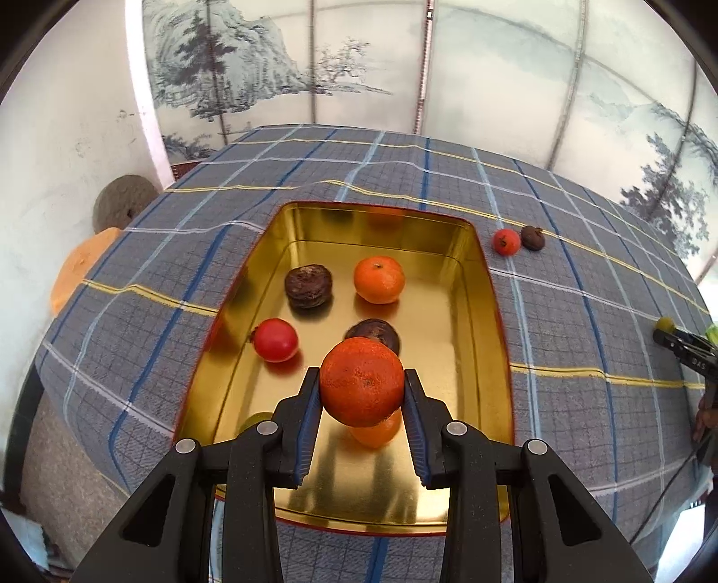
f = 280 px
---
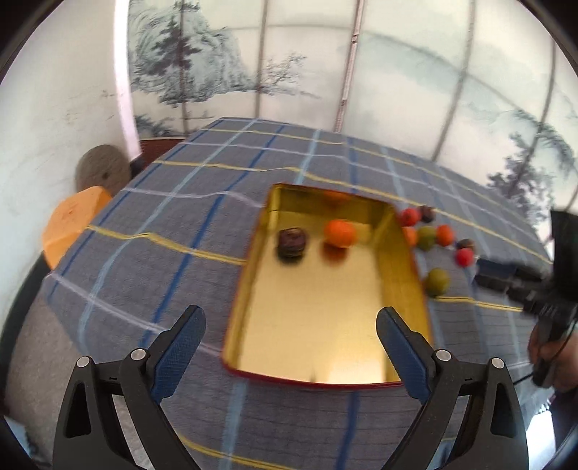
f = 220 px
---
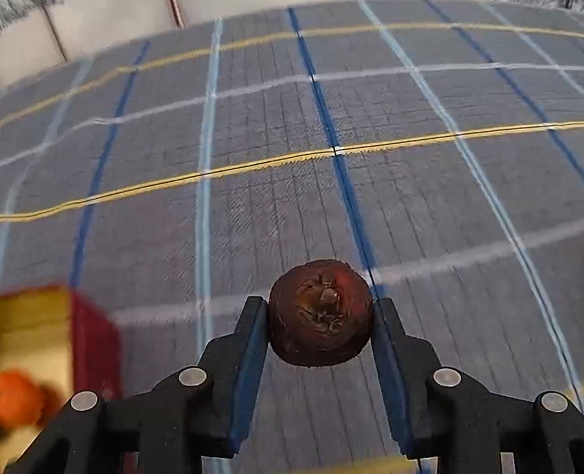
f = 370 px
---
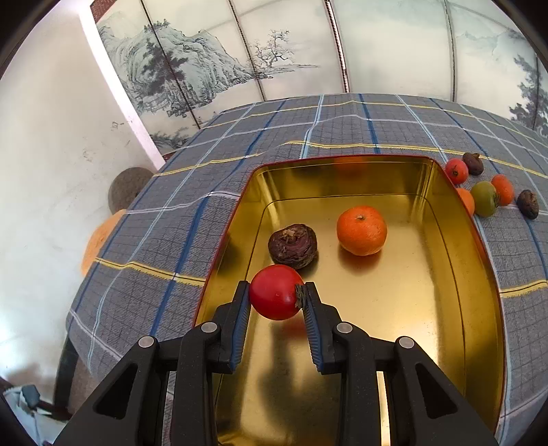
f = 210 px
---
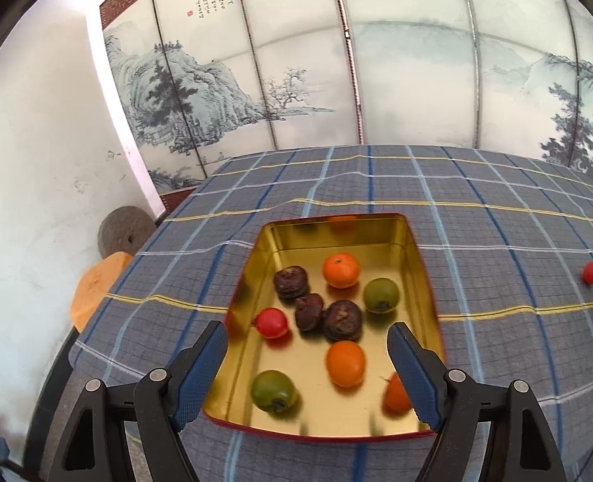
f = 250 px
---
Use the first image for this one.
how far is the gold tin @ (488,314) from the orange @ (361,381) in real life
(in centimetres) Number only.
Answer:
12.4
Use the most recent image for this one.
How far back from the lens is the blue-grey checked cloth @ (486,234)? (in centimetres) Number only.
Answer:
28.3
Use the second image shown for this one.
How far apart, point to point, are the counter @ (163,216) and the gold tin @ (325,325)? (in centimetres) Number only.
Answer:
27.1
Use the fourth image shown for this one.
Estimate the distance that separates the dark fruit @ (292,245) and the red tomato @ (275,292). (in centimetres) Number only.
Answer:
5.5
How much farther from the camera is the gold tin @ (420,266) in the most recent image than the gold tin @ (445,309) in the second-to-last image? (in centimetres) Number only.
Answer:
10.4
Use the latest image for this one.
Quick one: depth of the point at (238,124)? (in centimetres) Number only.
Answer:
120.1
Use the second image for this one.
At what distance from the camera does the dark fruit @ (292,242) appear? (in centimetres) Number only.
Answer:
25.7
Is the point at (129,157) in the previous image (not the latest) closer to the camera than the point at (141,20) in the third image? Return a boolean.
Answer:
false
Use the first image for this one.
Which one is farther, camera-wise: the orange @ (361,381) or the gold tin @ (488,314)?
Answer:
gold tin
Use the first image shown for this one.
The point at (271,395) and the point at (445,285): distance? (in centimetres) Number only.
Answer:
17.5
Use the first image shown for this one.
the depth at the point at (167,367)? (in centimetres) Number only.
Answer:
18.2
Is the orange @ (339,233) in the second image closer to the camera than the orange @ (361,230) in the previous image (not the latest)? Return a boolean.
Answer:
false
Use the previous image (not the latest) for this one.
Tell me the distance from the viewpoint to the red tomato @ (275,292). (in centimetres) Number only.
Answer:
11.1
